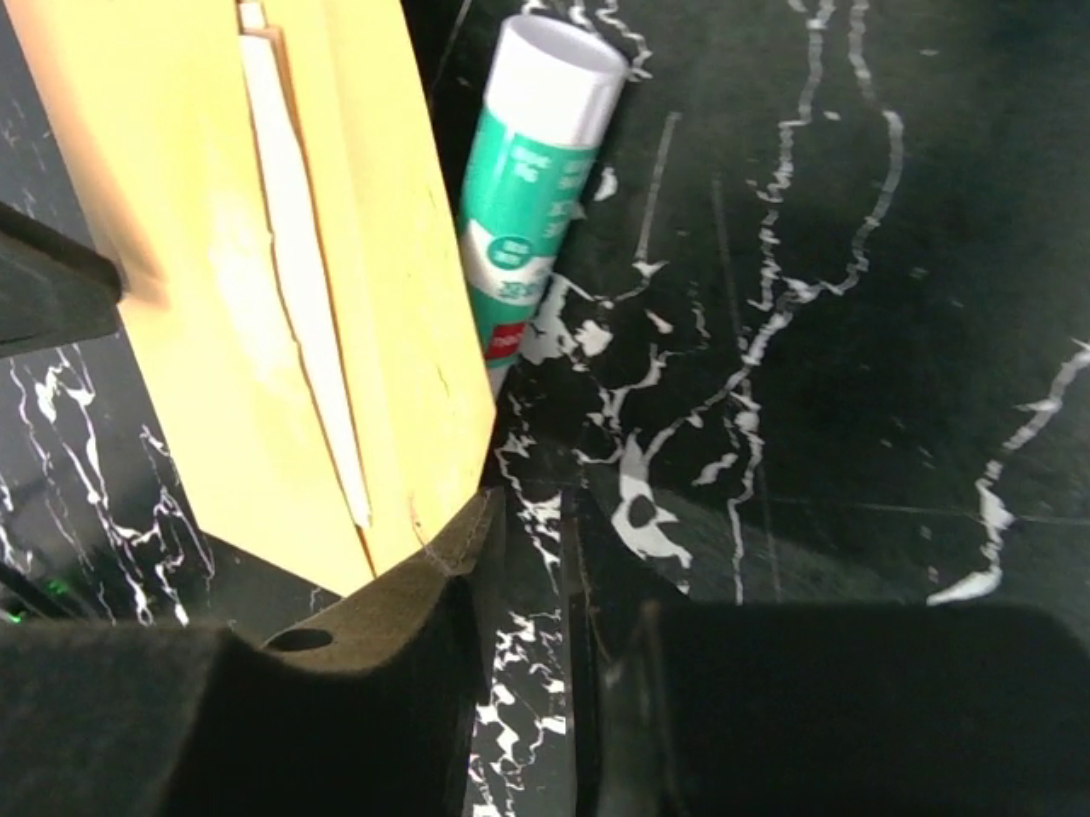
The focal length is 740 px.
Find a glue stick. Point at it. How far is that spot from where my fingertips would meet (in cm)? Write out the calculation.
Where the fingertips would meet: at (527, 503), depth ≈ 14.9 cm
Glue stick: at (557, 72), depth ≈ 10.7 cm
Ahead = object depth − fingertip depth = 10.7 − 14.9 = -4.2 cm
Right of the fingertips ≈ 0.7 cm
Down from the fingertips ≈ -6.8 cm
Straight-line distance = √(ahead² + right² + down²) = √((-4.2)² + 0.7² + (-6.8)²) = 8.0 cm
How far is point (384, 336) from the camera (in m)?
0.175
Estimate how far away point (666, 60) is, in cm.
11.5
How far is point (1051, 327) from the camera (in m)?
0.106
